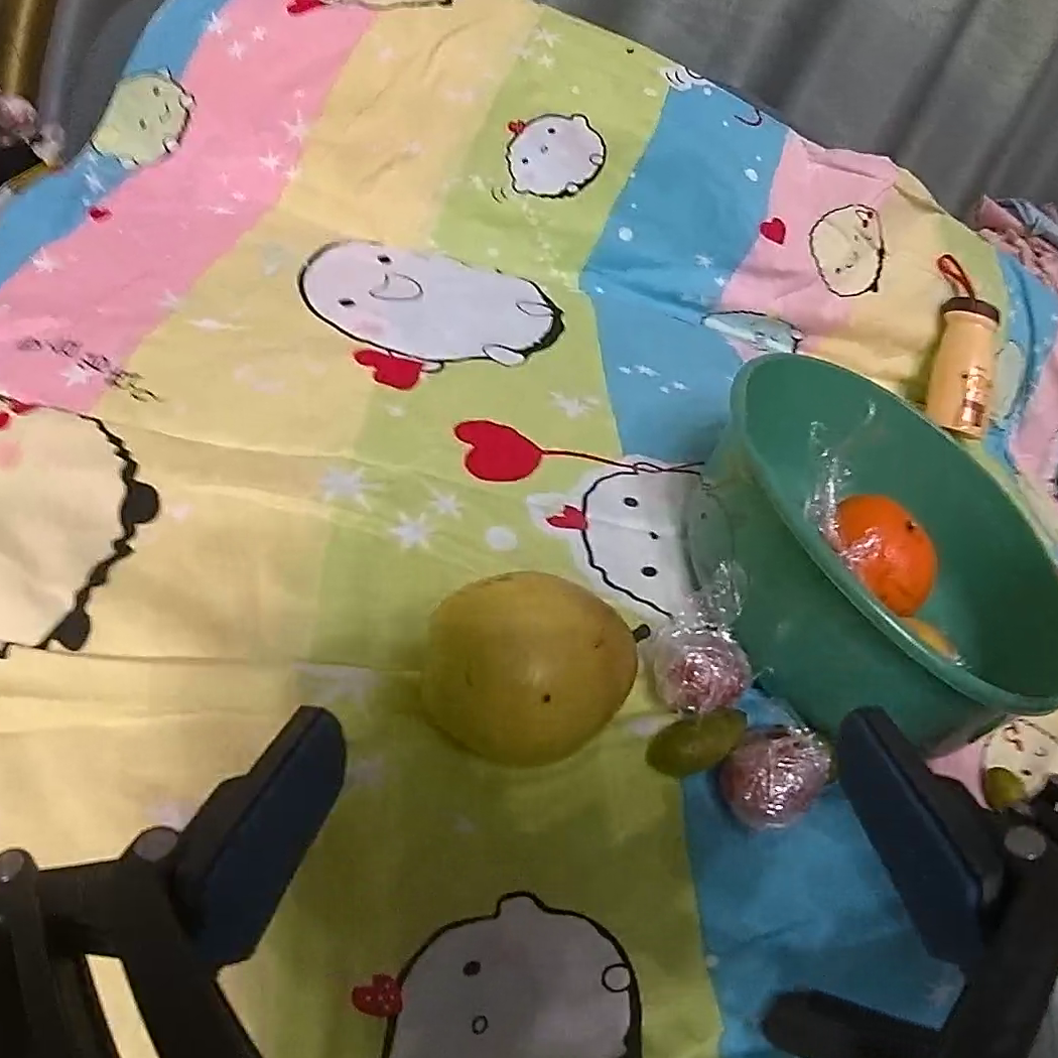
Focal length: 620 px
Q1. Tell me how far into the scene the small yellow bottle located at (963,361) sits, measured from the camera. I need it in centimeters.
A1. 50.7 cm

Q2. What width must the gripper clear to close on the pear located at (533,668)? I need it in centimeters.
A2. 5.7 cm

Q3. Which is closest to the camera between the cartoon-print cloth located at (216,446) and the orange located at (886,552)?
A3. the cartoon-print cloth

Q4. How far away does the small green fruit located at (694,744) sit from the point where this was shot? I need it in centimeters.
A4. 18.8 cm

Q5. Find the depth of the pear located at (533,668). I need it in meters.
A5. 0.149 m

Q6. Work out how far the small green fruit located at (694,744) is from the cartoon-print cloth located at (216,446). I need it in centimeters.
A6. 20.6 cm

